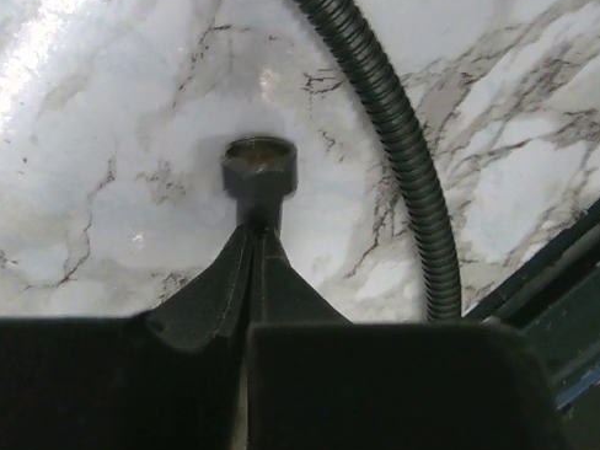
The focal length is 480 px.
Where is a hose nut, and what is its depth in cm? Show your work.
Position in the image: (260, 169)
Endpoints: (259, 137), (259, 223)
Apparent size = 223 - 137 = 86 px
Physical size: about 2.8 cm
Depth = focal length * physical size / apparent size = 480 * 2.8 / 86 = 15.6 cm
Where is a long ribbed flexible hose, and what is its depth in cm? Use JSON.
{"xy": [379, 91], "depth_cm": 14.3}
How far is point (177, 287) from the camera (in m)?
0.180
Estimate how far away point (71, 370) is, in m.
0.032
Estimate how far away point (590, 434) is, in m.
0.271
